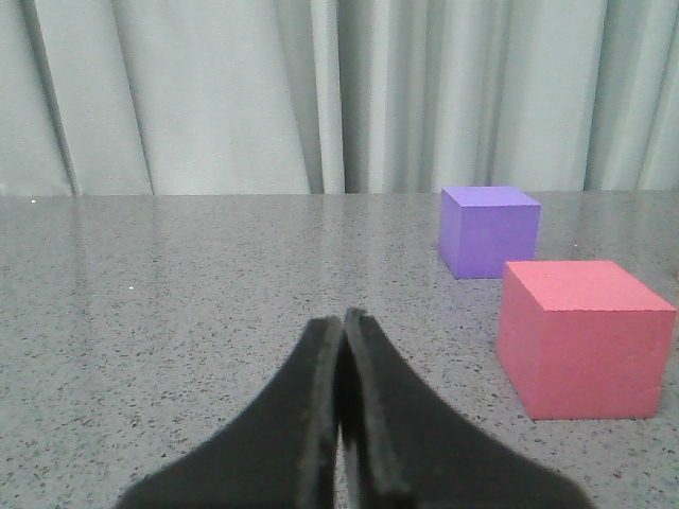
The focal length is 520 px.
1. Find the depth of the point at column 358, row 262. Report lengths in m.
The depth is 0.443 metres.
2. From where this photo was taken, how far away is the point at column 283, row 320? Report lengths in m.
Its depth is about 0.346 metres.
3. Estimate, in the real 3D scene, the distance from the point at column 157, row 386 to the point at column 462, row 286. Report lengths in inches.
approx 8.9 inches
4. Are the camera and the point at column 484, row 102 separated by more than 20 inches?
Yes
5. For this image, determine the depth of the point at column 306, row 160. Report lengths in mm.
Roughly 670 millimetres.
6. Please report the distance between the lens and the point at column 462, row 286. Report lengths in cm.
39.5 centimetres from the camera.
